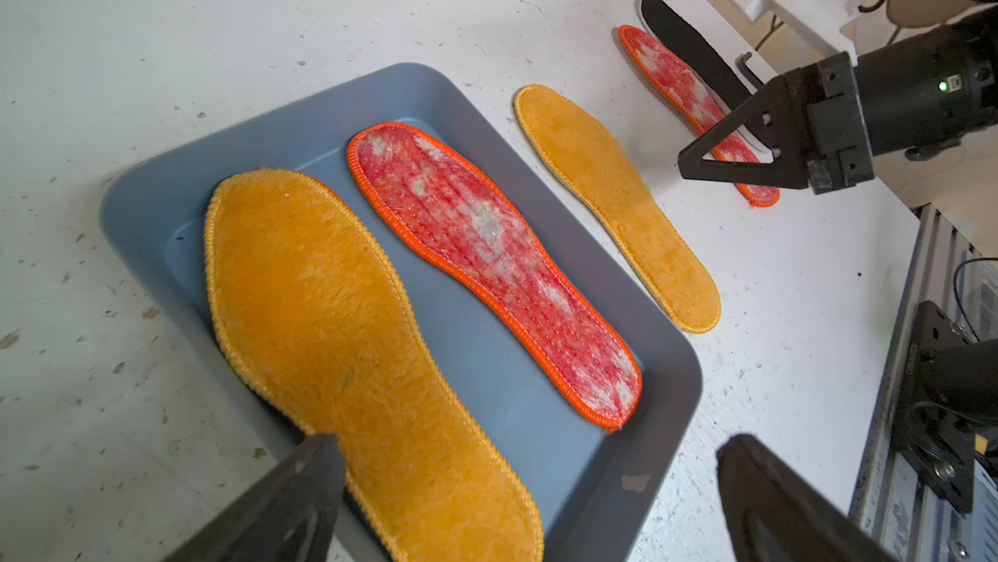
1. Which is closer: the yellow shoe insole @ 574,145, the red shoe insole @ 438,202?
The nearer one is the red shoe insole.
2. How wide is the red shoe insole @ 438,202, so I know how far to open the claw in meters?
The red shoe insole @ 438,202: about 0.055 metres.
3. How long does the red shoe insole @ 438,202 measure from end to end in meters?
About 0.237 metres.
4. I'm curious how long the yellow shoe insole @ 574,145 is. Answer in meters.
I'd guess 0.238 metres.
